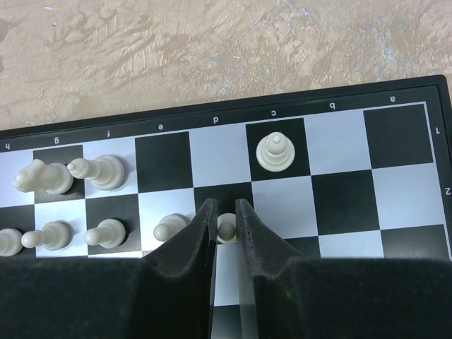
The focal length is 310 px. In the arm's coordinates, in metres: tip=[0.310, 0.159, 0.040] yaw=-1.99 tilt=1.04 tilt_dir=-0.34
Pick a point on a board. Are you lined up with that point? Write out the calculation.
Board: pixel (366, 199)
Going straight down, the gripper lands at: (230, 206)
Gap right in the picture ~ 0.070 m
Gap up in the picture ~ 0.003 m
Picture right, in the arm's axes = (cos(yaw), sin(yaw)) = (cos(-1.99), sin(-1.99)) = (-0.407, -0.913)
Picture up, in the arm's axes = (-sin(yaw), cos(yaw)) = (0.913, -0.407)
Move = gap right * picture right + gap up * picture up = 0.070 * (-0.407, -0.913) + 0.003 * (0.913, -0.407) = (-0.026, -0.065) m
Target = tip + move = (0.310, 0.159) + (-0.026, -0.065) = (0.284, 0.094) m
Length of the move = sqrt((-0.026)**2 + (-0.065)**2) = 0.070 m
Lined up (within 0.02 m)? 0.070 >= 0.02, so no
